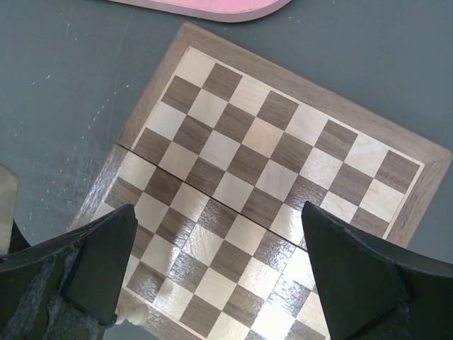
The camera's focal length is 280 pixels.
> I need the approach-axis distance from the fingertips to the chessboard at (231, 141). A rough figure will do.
5 inches
